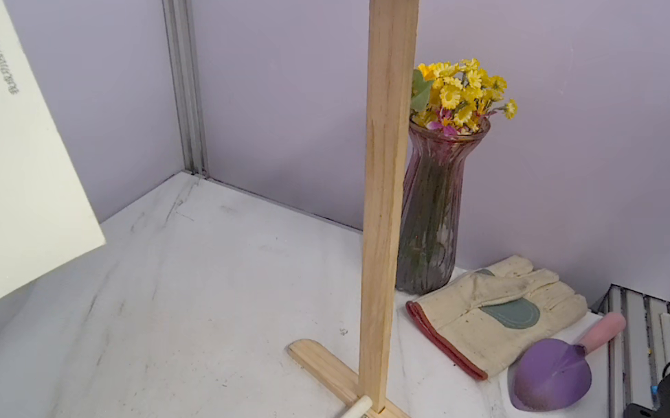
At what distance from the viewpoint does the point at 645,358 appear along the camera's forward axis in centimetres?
55.6

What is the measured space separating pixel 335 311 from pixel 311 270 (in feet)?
0.28

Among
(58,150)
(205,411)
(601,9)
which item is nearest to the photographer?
(58,150)

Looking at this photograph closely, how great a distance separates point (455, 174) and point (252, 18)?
1.269 ft

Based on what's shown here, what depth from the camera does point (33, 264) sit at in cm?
16.6

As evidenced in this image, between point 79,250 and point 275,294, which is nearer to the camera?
point 79,250

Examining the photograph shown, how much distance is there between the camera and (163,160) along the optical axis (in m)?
0.83

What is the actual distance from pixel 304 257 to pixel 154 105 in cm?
35.0

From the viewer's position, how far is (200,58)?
0.80 meters

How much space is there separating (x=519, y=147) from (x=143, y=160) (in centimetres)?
58.1

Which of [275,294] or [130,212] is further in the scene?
[130,212]

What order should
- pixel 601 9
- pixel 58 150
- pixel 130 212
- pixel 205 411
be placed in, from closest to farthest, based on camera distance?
pixel 58 150
pixel 205 411
pixel 601 9
pixel 130 212

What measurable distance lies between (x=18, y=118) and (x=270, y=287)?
46.8 centimetres

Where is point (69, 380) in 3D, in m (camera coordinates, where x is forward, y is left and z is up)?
(0.465, 0.278, -0.170)

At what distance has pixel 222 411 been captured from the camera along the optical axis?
1.476ft

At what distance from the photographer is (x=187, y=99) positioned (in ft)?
2.72

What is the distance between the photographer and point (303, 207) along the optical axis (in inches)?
33.18

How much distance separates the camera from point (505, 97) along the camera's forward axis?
2.060 ft

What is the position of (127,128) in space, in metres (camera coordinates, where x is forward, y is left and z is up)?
(0.730, 0.317, 0.108)

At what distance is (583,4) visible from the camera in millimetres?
555

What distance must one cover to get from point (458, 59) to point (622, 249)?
1.098ft

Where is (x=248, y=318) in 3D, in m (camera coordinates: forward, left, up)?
(0.560, 0.107, -0.129)
